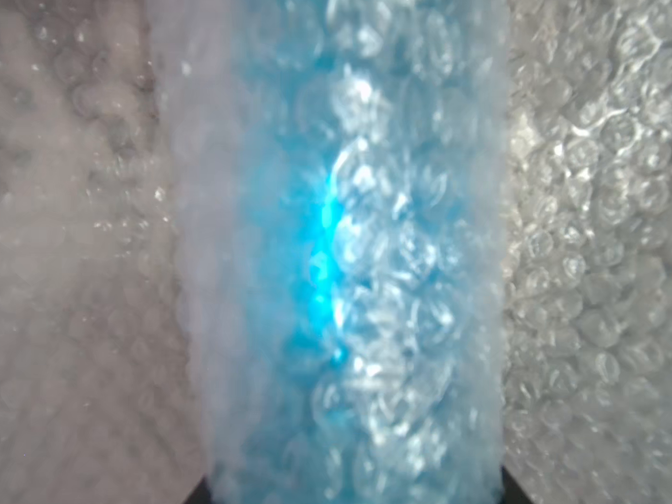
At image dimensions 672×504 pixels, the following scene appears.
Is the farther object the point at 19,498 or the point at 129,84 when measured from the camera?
the point at 19,498

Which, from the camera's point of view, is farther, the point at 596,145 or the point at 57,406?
the point at 57,406

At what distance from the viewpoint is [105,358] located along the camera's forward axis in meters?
0.130

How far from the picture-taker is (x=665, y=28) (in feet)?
0.331

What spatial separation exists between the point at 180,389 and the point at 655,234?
187 mm

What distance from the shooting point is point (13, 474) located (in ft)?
0.458

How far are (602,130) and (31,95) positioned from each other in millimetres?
199

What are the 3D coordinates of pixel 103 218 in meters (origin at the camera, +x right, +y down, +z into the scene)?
(-0.084, -0.011, 0.124)

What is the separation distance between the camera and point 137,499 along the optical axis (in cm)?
13.8

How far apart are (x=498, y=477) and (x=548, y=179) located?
0.091 metres

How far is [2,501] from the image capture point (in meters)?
0.142

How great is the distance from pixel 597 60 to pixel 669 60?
2.5 cm

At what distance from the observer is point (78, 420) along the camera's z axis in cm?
13.5

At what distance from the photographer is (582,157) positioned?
108 millimetres

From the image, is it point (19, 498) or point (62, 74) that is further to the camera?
point (19, 498)

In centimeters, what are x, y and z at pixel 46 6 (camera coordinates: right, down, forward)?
(-9.7, -7.7, 11.6)

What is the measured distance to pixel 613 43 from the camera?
0.103 metres

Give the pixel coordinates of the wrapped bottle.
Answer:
(336, 265)
